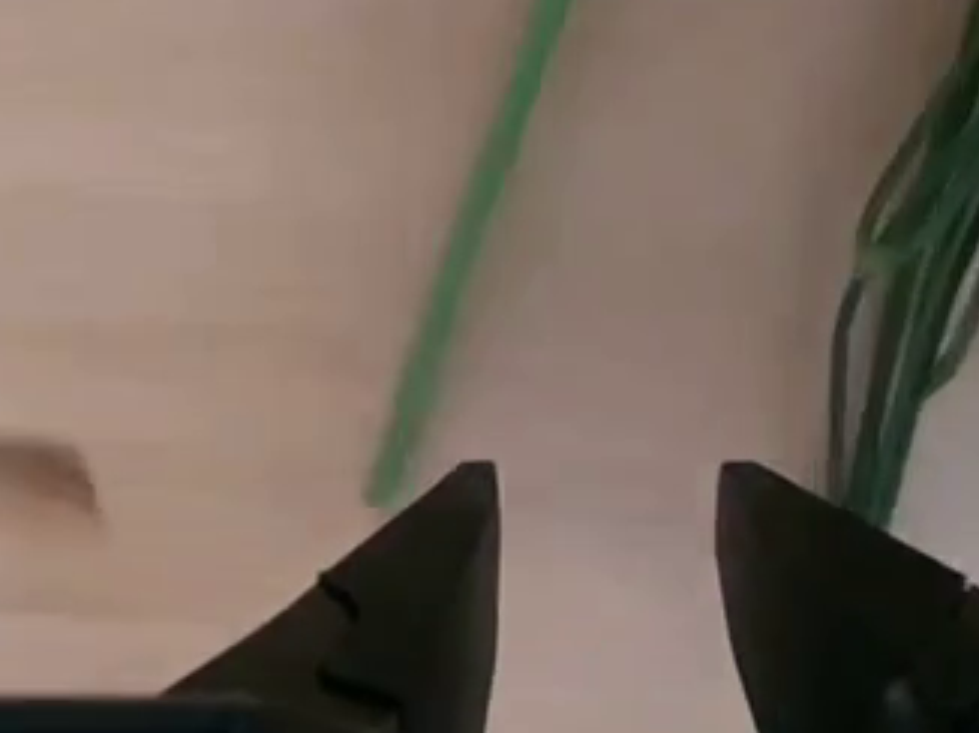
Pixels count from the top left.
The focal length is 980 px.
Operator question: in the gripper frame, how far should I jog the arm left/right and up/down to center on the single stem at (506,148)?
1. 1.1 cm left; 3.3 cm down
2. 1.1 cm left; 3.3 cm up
2.
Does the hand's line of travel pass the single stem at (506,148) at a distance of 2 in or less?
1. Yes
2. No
1.
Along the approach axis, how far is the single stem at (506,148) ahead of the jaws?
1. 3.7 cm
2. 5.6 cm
1.
